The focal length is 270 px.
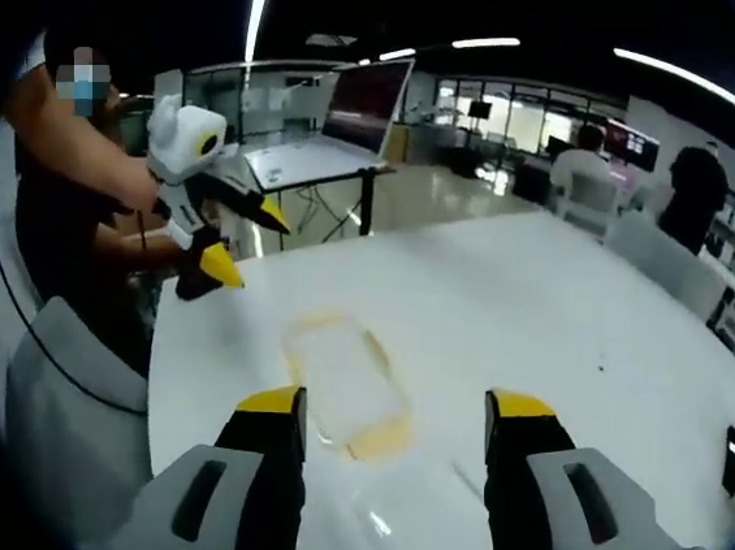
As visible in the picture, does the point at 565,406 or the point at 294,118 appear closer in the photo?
the point at 565,406

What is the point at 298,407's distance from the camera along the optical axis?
3.70 inches

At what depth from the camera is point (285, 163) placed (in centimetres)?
56.8

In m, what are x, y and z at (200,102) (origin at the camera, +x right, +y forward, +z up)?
(-3.262, 3.764, 3.229)

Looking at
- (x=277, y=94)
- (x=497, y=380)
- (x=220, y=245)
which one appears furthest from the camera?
(x=277, y=94)

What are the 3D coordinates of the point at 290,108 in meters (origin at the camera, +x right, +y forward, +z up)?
(-1.548, 4.482, 3.184)

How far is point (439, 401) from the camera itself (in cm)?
27.7

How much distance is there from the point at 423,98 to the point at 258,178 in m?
5.618

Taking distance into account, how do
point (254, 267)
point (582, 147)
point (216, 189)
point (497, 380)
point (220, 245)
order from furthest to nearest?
point (582, 147), point (254, 267), point (497, 380), point (216, 189), point (220, 245)

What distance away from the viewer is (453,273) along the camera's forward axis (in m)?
0.492

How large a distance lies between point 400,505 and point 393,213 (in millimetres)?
2644

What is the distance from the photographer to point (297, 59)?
4.012m

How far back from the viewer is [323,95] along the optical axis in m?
4.539

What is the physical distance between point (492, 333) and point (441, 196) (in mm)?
3228

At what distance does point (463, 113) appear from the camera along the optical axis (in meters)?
4.356

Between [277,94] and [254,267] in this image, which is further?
[277,94]

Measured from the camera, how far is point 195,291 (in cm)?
39.5

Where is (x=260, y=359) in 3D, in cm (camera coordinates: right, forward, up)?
(-13.3, 31.2, -10.4)

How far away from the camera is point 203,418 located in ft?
0.765

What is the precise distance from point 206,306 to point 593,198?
7.605 ft

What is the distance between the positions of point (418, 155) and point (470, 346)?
4827 millimetres

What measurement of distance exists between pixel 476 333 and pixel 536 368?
0.102 metres

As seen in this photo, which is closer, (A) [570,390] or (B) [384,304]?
(A) [570,390]
